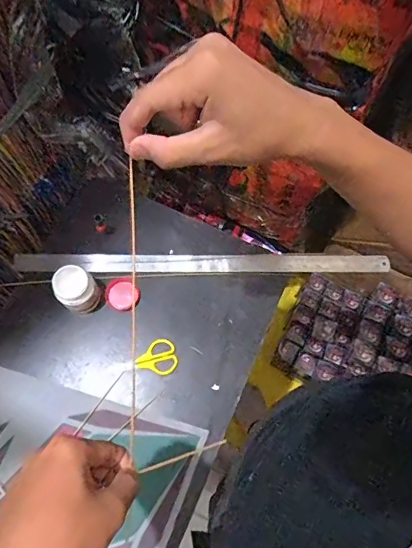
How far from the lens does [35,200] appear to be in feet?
2.580

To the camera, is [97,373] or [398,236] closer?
[398,236]

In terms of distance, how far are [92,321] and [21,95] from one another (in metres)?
0.370

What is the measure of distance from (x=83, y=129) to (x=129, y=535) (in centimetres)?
70.1

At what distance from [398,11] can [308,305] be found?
97.9cm

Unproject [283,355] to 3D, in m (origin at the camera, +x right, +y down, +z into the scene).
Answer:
(0.235, 0.248, 1.276)

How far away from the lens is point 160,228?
73.7 centimetres

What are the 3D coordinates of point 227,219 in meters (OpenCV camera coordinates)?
(0.057, -0.143, 1.104)

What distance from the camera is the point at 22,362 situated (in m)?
0.641

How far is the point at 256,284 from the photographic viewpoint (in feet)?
2.282

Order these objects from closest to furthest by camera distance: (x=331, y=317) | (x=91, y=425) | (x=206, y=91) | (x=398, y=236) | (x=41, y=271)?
(x=206, y=91) → (x=398, y=236) → (x=91, y=425) → (x=41, y=271) → (x=331, y=317)

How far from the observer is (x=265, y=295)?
0.692 metres

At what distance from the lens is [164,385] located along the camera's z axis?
640mm

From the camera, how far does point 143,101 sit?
0.912 feet

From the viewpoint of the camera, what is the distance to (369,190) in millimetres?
329

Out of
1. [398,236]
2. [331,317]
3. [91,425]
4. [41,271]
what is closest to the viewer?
[398,236]

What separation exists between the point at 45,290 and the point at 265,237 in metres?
0.596

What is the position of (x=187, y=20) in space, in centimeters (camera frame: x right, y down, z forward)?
(-2.6, -34.8, 57.5)

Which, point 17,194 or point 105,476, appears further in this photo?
point 17,194

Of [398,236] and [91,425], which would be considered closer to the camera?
[398,236]

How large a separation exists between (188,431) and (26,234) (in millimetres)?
479

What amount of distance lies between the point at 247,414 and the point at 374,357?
40.5cm

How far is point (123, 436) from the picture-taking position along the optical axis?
61.8 cm
